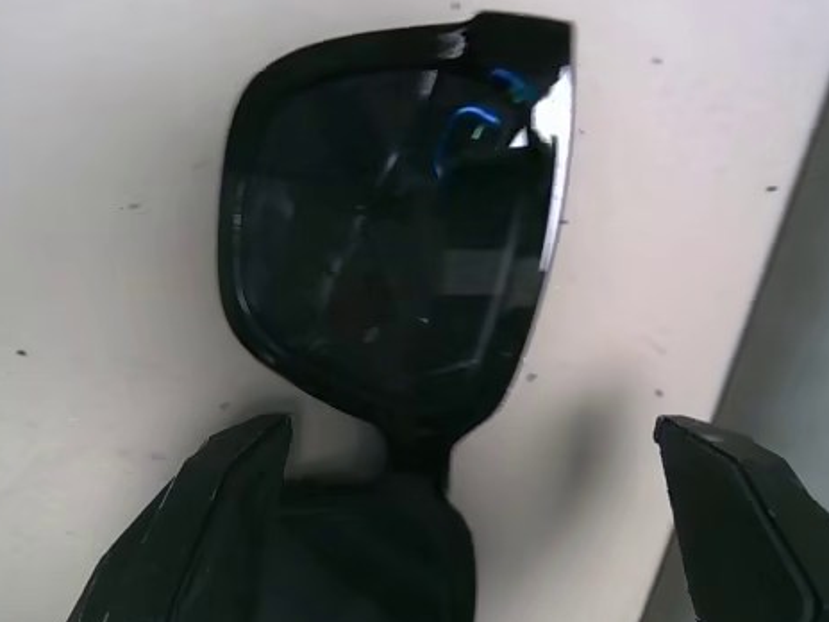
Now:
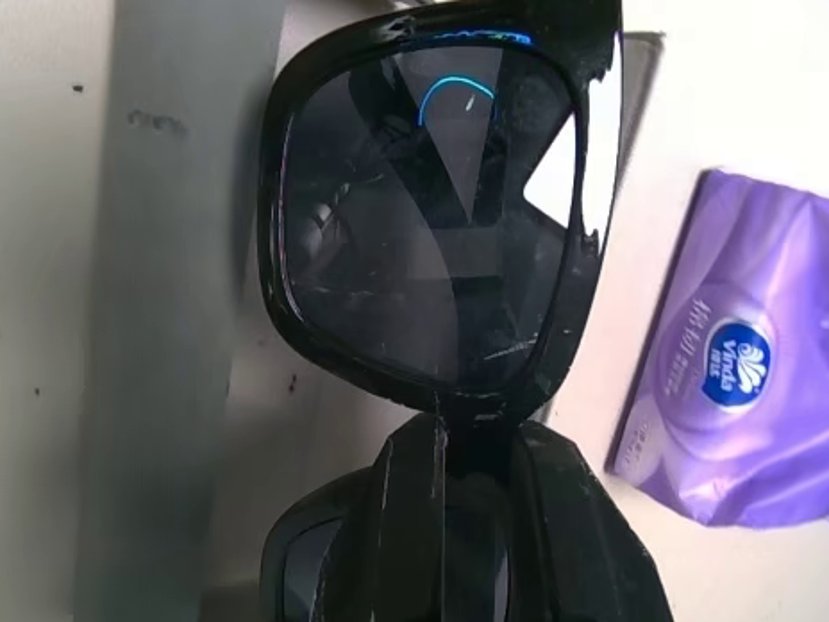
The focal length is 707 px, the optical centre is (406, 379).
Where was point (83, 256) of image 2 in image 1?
[735, 326]
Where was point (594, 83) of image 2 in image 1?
moved
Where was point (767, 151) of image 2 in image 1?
out of view
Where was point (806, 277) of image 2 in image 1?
out of view
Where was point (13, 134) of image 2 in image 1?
[718, 228]
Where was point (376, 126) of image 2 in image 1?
moved
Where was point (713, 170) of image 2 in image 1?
out of view
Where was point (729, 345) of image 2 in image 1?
out of view
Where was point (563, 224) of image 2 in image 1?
moved
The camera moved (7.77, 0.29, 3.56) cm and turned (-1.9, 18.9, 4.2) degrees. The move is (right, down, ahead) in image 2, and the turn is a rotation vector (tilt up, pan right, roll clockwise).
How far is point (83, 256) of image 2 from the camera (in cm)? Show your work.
In image 1: (735, 326)
Lens distortion: small
With the camera's turn undone = (735, 326) rotated by (1.9, -18.9, -4.2) degrees = (477, 294)
Disparity in x = 477 - 83 = 394 px
Pixels from centre = 477 - 406 = 71 px
Depth = (focal length · move right - pixels from centre · move ahead) / disparity = (707 · 7.77 - 71 · 3.56) / 394 = (5493.39 - 252.76) / 394 = 5240.63 / 394 = 13.3 cm
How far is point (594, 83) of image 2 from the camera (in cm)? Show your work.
In image 1: it moved, so can't triangulate
Estimated depth ≈ 9.9 cm
